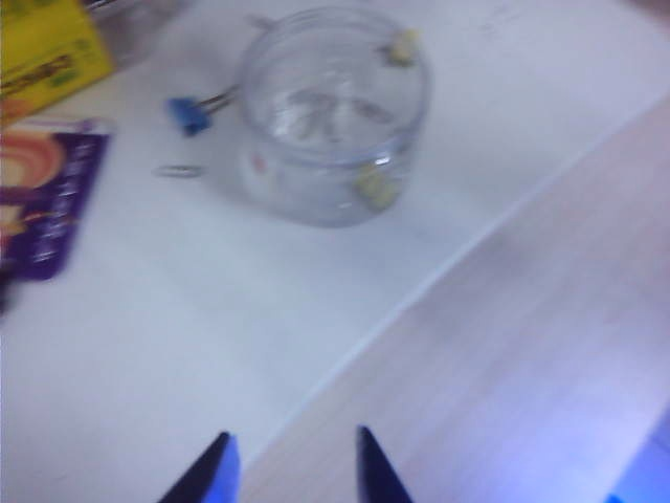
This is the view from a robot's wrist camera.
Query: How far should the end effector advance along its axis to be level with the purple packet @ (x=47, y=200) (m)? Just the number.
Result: 0.19
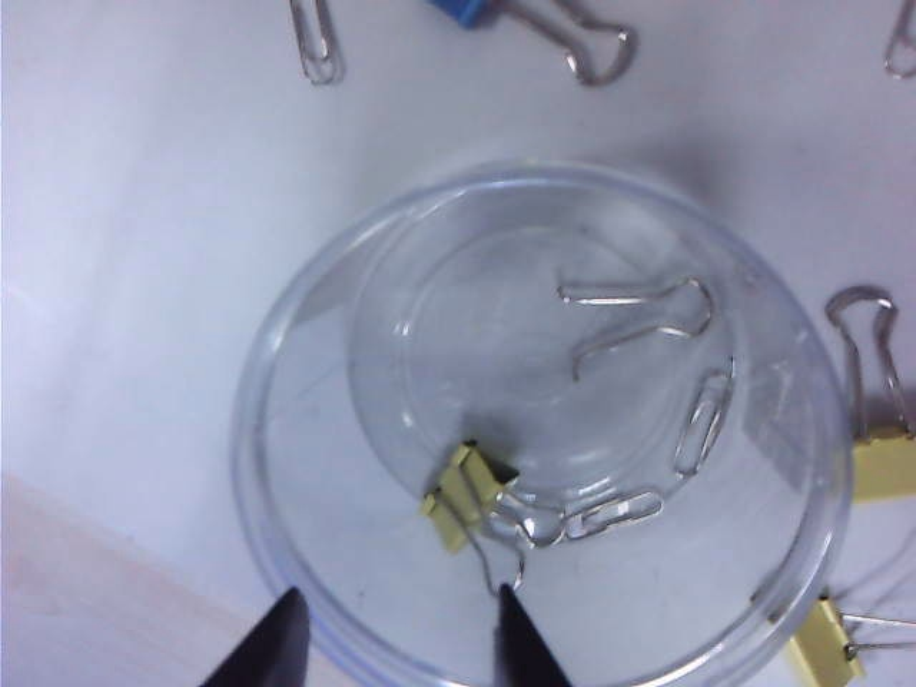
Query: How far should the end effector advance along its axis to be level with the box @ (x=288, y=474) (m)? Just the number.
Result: 0.07
